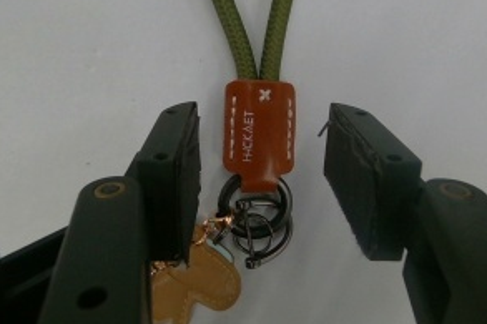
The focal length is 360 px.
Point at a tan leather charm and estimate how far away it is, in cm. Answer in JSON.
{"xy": [205, 283], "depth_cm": 13.6}
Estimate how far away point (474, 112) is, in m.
0.147
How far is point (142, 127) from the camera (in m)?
0.130
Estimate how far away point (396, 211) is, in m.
0.078
